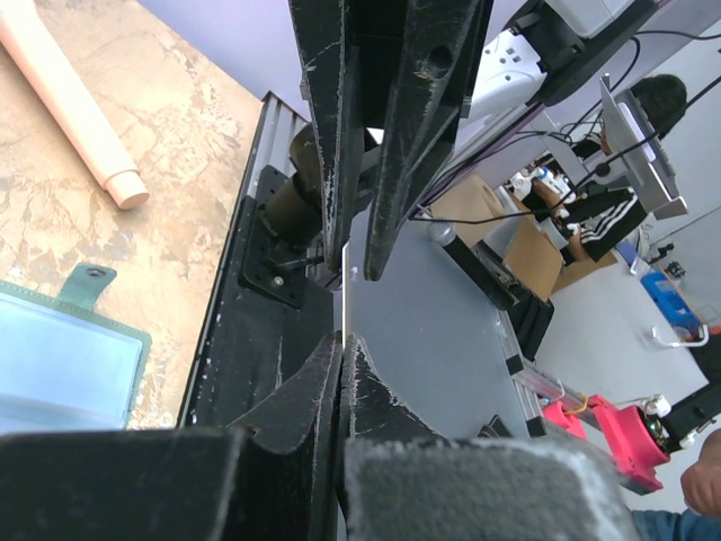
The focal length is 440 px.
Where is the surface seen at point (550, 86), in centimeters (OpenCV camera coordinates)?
(18.9, -19.4, 45.0)

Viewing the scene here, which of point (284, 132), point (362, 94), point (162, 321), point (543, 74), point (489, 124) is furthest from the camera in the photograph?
point (489, 124)

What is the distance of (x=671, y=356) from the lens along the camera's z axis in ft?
7.56

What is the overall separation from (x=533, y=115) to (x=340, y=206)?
2.078ft

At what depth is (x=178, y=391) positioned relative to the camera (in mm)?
304

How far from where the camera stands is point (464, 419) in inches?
21.57

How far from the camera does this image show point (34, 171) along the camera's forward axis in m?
0.32

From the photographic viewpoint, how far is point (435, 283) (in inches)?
28.21

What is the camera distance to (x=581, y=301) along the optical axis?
2783mm

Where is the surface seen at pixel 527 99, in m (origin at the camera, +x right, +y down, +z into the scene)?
(0.168, -0.183, 0.459)

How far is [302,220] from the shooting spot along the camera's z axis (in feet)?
1.46

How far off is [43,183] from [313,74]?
0.903ft

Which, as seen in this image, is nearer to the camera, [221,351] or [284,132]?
[221,351]

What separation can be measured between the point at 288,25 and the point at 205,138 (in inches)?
9.19

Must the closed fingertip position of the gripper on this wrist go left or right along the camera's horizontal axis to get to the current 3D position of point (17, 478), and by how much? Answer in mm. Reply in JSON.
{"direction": "left", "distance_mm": 16}

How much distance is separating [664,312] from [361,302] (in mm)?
2569

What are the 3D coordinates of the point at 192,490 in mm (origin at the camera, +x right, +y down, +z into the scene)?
(-12, 15, 30)

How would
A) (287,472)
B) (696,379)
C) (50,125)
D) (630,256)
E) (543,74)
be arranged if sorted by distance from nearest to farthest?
(287,472) → (50,125) → (543,74) → (696,379) → (630,256)

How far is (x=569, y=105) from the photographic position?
2.299 feet

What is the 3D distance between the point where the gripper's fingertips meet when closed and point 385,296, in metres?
0.43

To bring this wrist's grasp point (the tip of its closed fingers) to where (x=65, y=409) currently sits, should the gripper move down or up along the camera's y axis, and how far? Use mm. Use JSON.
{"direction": "down", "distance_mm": 50}

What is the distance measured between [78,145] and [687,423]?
1.01 m

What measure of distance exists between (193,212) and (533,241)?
2.682ft

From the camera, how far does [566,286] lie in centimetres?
289.9

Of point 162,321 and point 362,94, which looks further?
point 162,321

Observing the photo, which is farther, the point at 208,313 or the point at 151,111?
the point at 151,111

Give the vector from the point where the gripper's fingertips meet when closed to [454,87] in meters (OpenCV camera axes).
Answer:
(0.042, -0.097, 0.022)
